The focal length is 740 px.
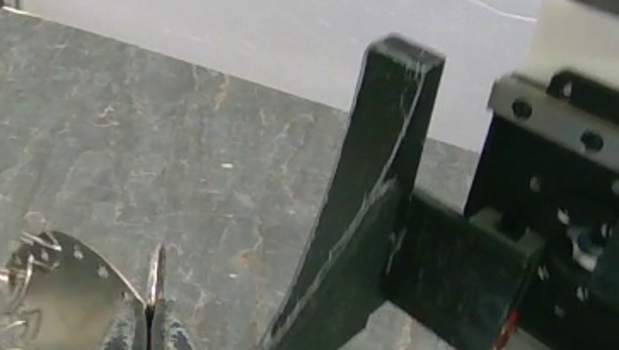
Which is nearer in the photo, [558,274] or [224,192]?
[558,274]

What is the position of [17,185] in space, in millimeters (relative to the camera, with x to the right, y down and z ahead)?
(-277, 8, 666)

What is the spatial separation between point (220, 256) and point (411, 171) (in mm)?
434

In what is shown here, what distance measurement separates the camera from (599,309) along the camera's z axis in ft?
0.764

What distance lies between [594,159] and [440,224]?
50mm

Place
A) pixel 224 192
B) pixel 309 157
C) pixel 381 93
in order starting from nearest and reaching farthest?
pixel 381 93 → pixel 224 192 → pixel 309 157

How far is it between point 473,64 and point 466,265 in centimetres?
59.9

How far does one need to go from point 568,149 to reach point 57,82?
68.5 centimetres

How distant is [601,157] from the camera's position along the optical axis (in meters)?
0.207

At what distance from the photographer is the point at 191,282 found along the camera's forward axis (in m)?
0.617

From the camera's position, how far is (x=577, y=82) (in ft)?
0.690

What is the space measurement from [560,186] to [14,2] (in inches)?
34.06

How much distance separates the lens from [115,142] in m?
0.736

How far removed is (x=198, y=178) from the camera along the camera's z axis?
716 mm

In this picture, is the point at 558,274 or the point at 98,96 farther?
the point at 98,96

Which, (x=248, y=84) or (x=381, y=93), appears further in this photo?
(x=248, y=84)

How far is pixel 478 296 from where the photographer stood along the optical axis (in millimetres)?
242

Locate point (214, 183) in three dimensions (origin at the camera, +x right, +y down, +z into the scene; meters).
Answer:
(-0.094, 0.008, 0.714)

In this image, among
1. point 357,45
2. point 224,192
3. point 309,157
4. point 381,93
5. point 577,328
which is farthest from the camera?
point 357,45

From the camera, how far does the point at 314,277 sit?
224 mm

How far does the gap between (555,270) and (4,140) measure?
24.06 inches

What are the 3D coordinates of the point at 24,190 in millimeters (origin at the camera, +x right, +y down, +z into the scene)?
(-268, 13, 662)

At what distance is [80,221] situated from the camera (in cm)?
64.6
